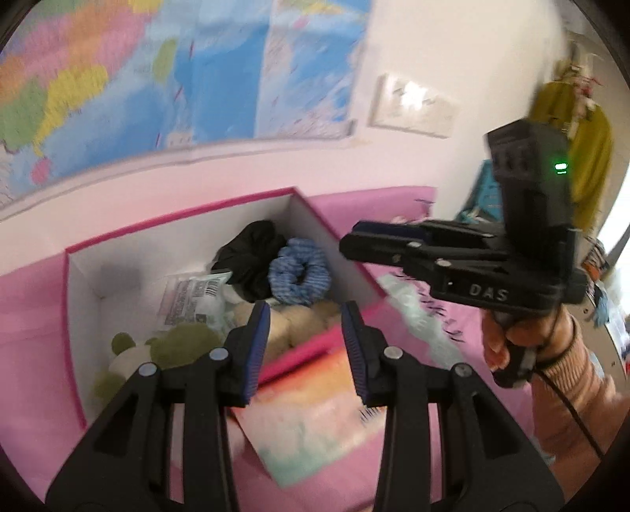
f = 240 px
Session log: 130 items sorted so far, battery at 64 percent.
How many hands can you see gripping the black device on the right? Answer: Just one hand.
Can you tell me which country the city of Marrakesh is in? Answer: Marrakesh is in Morocco.
I need to know which is nearer the camera, the spot at pixel x=477, y=209 or the spot at pixel x=383, y=386. Answer: spot at pixel x=383, y=386
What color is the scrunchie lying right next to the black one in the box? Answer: Blue.
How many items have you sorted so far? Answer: I have sorted 130 items so far.
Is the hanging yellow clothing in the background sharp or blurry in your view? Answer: Blurry.
Give me the depth of the black scrunchie located at x=252, y=256. (Unit: cm) Number only. Answer: 26
Find the distance between the pink box located at x=323, y=227 and the camera. (Unit: cm) Number only. Answer: 25
